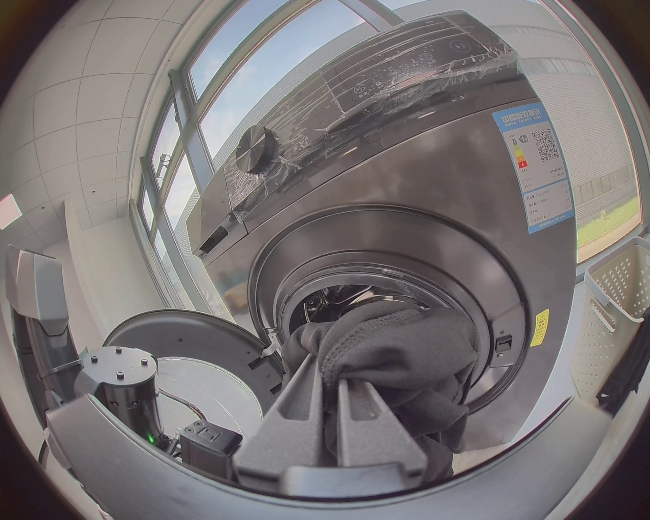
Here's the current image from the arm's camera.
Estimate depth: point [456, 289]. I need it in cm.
Close to 16.0cm.
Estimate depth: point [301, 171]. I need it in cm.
Close to 17.2cm.
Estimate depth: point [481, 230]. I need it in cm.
Close to 12.4cm.
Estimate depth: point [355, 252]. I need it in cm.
Close to 19.5cm.
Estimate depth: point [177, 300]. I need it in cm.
Close to 261.6cm.
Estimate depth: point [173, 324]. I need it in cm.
Close to 24.0cm.
